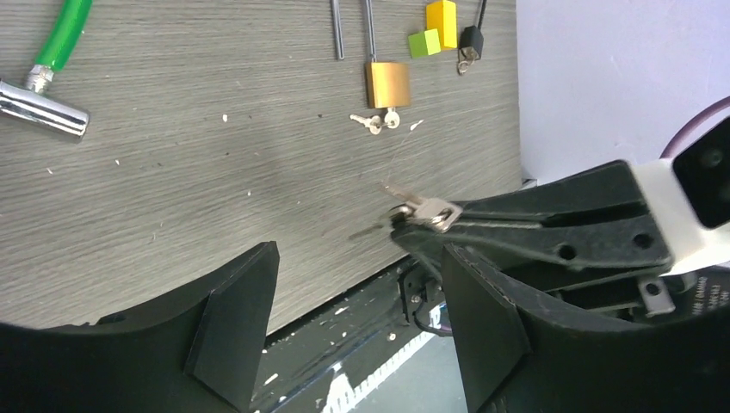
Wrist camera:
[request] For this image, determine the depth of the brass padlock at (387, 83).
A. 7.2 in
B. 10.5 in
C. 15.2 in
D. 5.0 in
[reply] C
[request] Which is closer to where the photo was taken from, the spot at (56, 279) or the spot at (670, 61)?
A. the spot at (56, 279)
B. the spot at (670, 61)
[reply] A
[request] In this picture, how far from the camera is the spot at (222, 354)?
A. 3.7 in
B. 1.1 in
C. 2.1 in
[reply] A
